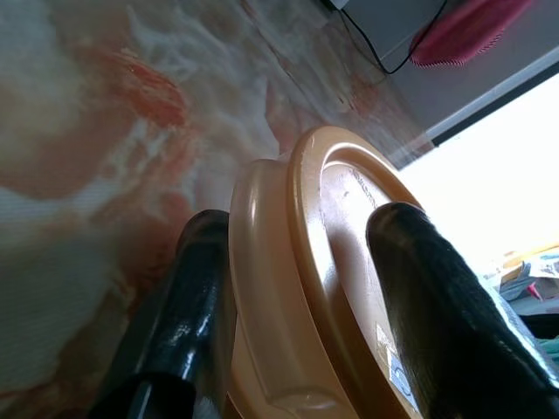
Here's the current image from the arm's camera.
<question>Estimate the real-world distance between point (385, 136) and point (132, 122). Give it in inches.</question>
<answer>15.3 inches</answer>
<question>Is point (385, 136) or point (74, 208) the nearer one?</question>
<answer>point (74, 208)</answer>
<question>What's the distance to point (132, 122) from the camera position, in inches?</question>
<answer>5.9 inches</answer>
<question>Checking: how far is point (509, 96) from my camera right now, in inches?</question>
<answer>30.5 inches</answer>
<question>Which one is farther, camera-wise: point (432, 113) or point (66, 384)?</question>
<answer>point (432, 113)</answer>
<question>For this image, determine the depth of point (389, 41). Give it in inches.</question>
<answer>31.3 inches</answer>
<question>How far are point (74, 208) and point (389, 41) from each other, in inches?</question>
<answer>32.9 inches</answer>
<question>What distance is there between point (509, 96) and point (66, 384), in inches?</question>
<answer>36.4 inches</answer>
